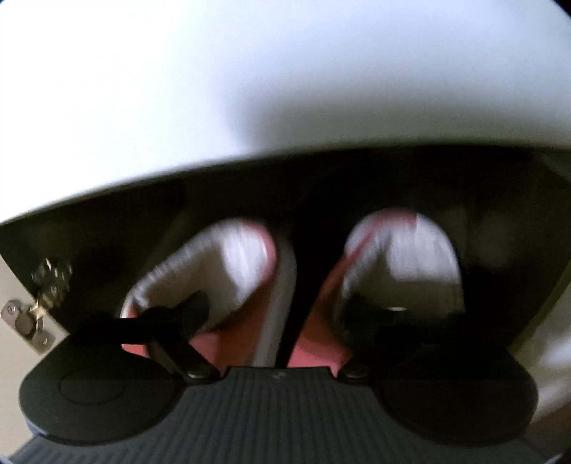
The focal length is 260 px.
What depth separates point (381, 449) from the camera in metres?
0.033
